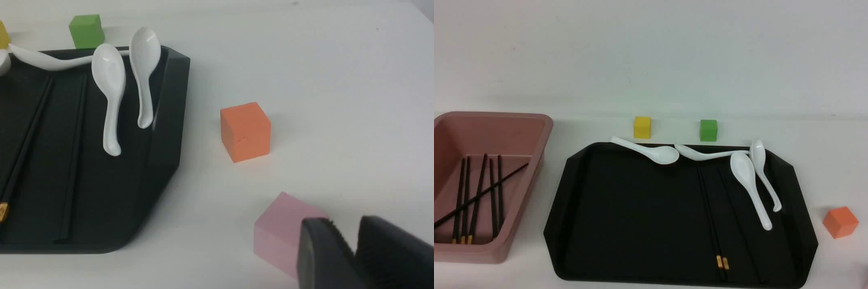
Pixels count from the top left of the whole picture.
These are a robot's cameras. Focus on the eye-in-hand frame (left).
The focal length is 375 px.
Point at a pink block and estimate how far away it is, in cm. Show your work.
Pixel: (279, 232)
Edge pixels: (269, 263), (301, 200)
Size in the image = sqrt((301 - 269)^2 + (263 - 200)^2) = 71 px
Physical size ≈ 4.5 cm
Distance from the camera = focal length * physical size / size in the image = 375 * 4.5 / 71 = 23.8 cm
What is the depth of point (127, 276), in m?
0.248
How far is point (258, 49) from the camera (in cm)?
45.1
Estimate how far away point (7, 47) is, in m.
0.526
